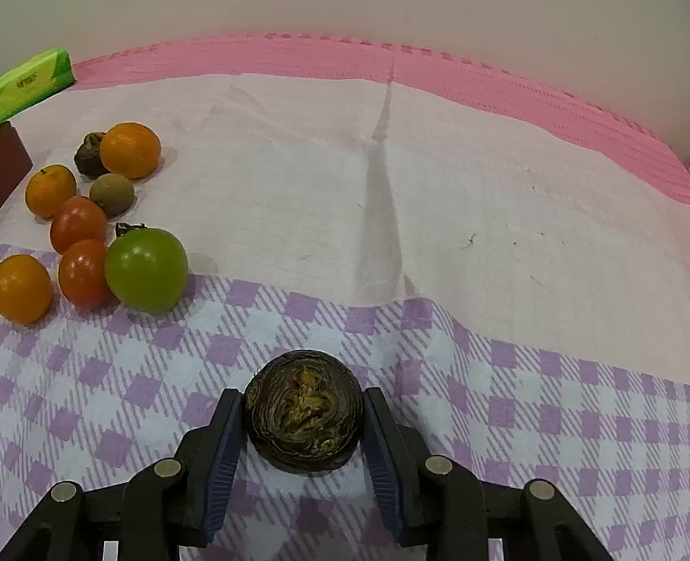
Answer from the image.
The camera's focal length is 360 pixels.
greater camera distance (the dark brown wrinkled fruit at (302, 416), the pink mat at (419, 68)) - the pink mat
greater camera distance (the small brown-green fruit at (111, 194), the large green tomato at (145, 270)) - the small brown-green fruit
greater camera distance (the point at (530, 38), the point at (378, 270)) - the point at (530, 38)
